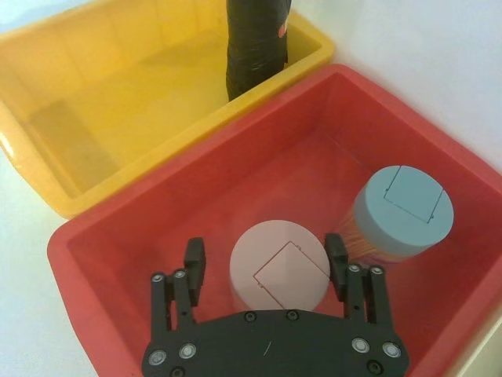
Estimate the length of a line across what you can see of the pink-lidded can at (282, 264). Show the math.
True size ≈ 5.0 cm
Edge pixels: (230, 264), (329, 265)
Apparent size = √((329 − 230)² + (265 − 264)²) = 99 px
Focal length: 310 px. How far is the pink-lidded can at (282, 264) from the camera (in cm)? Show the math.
Depth = focal length × true size ÷ apparent size = 310 × 5.0 ÷ 99 = 15.7 cm
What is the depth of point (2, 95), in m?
0.258
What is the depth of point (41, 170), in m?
0.186
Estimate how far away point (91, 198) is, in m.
0.178
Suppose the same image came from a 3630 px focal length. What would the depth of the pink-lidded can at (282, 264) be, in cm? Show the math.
Depth = focal length × true size ÷ apparent size = 3630 × 5.0 ÷ 99 = 183.3 cm
